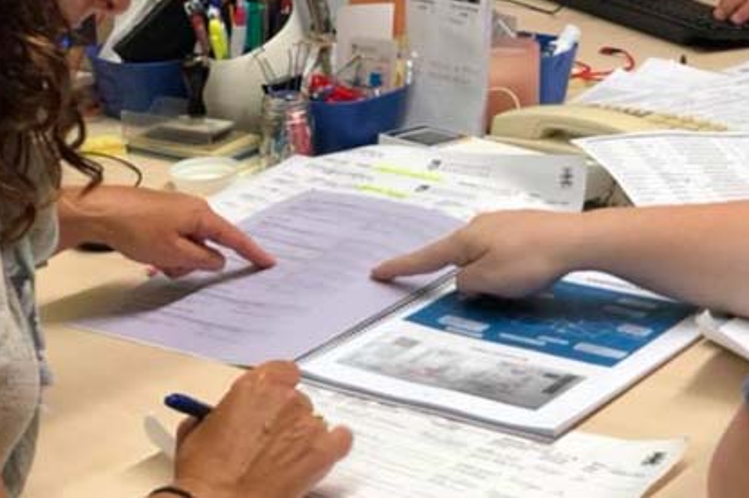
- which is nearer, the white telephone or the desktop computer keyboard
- the white telephone
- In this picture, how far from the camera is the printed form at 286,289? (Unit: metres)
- 1.94 meters
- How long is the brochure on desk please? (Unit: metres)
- 0.30 meters
